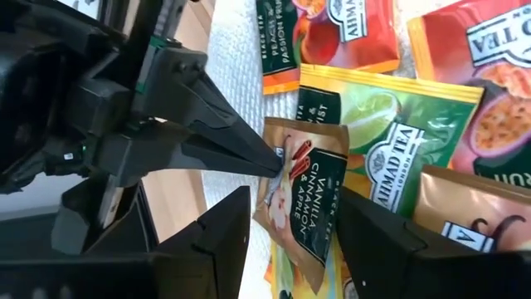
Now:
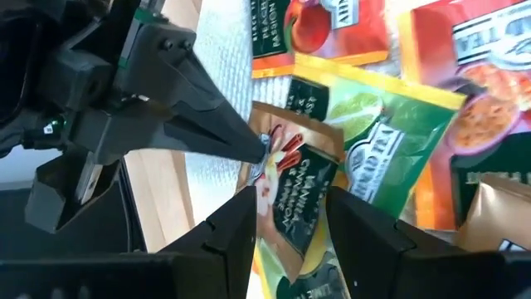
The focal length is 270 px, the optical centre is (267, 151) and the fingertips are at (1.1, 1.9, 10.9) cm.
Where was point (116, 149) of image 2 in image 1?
[137, 170]
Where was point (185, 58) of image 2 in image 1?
[198, 79]
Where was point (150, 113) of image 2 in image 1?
[168, 134]
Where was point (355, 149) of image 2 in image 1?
[374, 151]
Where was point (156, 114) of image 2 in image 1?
[173, 134]
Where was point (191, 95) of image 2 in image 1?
[206, 114]
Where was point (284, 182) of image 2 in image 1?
[297, 189]
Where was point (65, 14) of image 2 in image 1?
[88, 46]
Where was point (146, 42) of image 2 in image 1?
[162, 66]
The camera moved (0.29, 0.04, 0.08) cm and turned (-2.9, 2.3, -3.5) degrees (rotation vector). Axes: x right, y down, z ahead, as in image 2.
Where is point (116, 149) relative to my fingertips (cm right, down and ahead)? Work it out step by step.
Same point in image 1: (137, 170)
Lens distortion: small
Without the rotation = (137, 170) rotated by (2.9, -2.3, 3.5) degrees = (123, 148)
Disparity in x = 123 - 116 = 7 px, too small to triangulate
Depth ≈ 13.2 cm
Right of the camera = (x - centre x) × depth / focal length = (116 - 267) × 13.2 / 270 = -7.4 cm
Down from the camera = (y - centre y) × depth / focal length = (149 - 151) × 13.2 / 270 = -0.1 cm
From the fingertips = (right, down, depth) - fingertips = (-7.4, -0.1, 13.2) - (1.1, 1.9, 10.9) = (-8.5, -2.0, 2.3) cm
Is that point where the fingertips would close? no
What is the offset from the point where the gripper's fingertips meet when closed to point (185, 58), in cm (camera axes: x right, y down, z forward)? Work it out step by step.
Same point in image 1: (198, 79)
Lens distortion: small
Without the rotation = (198, 79) rotated by (2.9, -2.3, 3.5) degrees = (190, 59)
Disparity in x = 190 - 185 = 5 px, too small to triangulate
Depth ≈ 13.7 cm
Right of the camera = (x - centre x) × depth / focal length = (185 - 267) × 13.7 / 270 = -4.2 cm
Down from the camera = (y - centre y) × depth / focal length = (58 - 151) × 13.7 / 270 = -4.7 cm
From the fingertips = (right, down, depth) - fingertips = (-4.2, -4.7, 13.7) - (1.1, 1.9, 10.9) = (-5.3, -6.6, 2.8) cm
Is that point where the fingertips would close? no
